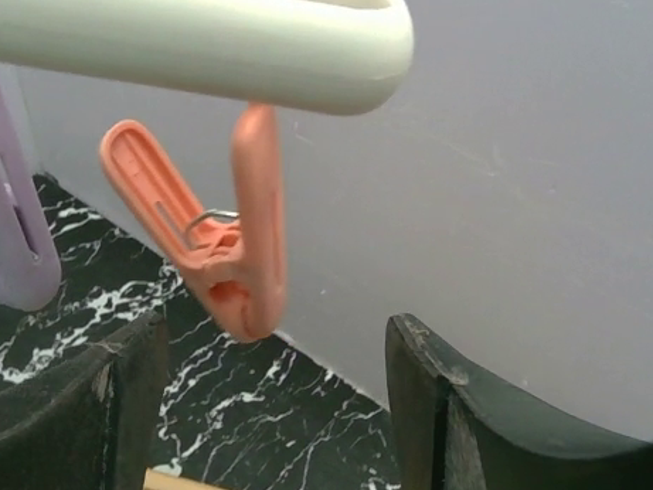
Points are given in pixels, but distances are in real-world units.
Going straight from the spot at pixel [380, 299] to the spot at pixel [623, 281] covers 8 in.
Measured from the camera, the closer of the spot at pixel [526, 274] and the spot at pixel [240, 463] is the spot at pixel [526, 274].
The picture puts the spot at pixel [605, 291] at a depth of 16 in.
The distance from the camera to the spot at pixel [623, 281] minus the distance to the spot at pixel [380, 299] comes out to -6 in.
